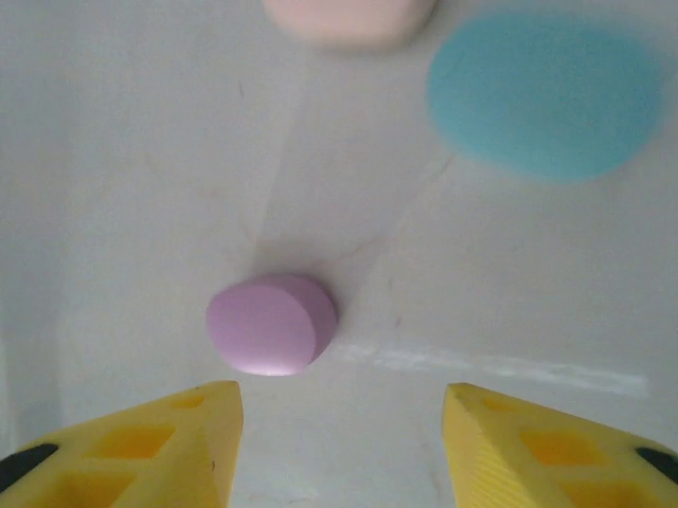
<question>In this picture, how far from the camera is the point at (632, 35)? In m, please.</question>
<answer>That's 0.116 m.</answer>
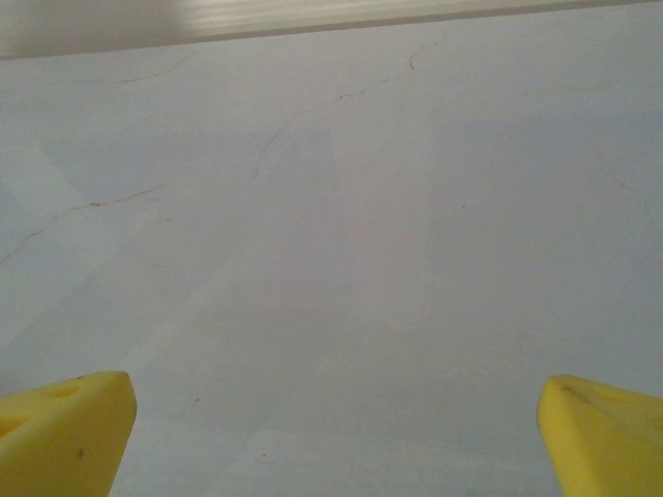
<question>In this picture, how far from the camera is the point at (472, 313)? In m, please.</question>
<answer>That's 0.181 m.</answer>
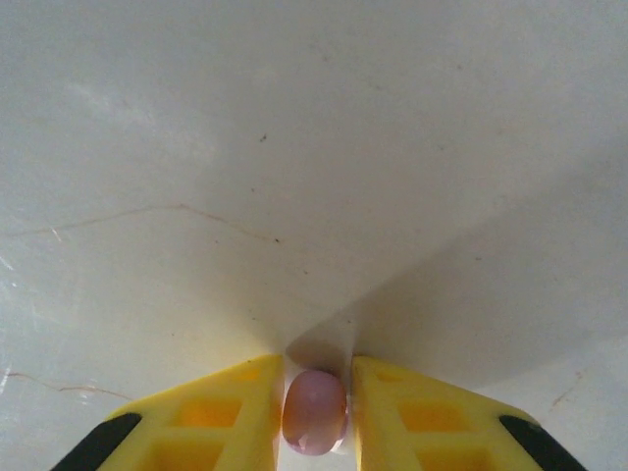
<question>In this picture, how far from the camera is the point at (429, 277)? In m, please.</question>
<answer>That's 0.075 m.</answer>
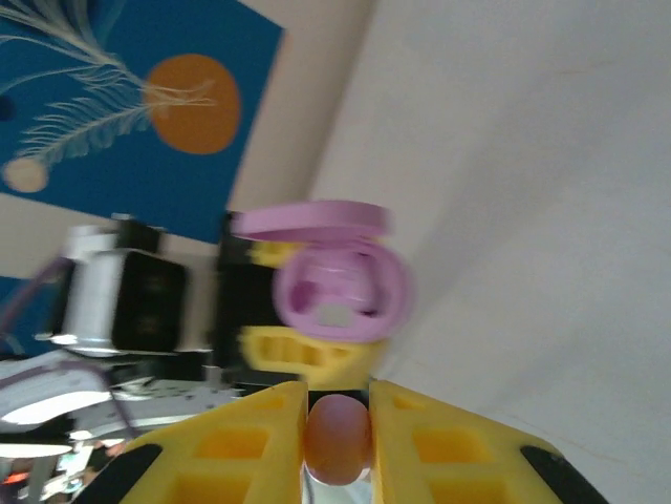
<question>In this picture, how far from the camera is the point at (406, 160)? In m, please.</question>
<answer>That's 0.599 m.</answer>
